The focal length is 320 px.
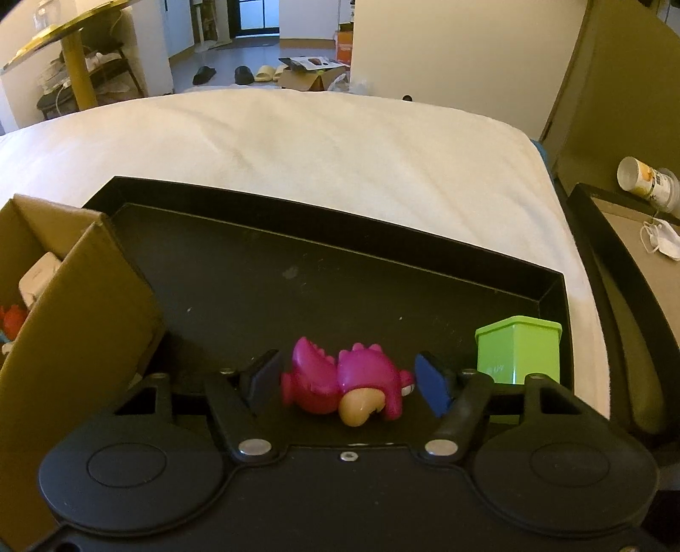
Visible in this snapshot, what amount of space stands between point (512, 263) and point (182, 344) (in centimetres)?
22.8

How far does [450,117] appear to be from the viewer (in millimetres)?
371

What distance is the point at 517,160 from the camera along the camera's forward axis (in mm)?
314

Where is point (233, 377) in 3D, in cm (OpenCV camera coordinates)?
(-3.6, 3.0, 9.0)

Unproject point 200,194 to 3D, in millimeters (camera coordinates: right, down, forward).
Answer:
(-122, -70, 234)

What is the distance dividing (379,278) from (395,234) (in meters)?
0.03

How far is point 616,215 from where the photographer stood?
1.066 ft

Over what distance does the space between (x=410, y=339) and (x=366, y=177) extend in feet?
0.54

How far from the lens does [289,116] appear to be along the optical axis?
13.99 inches

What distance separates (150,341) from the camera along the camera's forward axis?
6.02 inches

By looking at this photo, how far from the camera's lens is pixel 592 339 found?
178 mm

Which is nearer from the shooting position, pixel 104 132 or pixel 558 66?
pixel 104 132

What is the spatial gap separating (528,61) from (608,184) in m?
0.96

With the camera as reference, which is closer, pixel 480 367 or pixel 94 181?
pixel 480 367

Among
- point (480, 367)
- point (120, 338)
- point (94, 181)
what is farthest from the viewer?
point (94, 181)

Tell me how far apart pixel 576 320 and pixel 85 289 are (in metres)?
0.30

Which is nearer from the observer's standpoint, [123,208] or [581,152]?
[123,208]

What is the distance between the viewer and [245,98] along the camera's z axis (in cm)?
39.4

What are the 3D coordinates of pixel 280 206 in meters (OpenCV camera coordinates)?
(-0.050, -0.054, 0.222)

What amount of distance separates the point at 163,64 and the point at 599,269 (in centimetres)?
205.8

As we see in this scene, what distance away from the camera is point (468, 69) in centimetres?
103.1

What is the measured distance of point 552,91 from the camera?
0.98 metres

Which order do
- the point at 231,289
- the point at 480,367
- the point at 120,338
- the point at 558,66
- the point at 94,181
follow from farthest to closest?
1. the point at 558,66
2. the point at 94,181
3. the point at 231,289
4. the point at 480,367
5. the point at 120,338
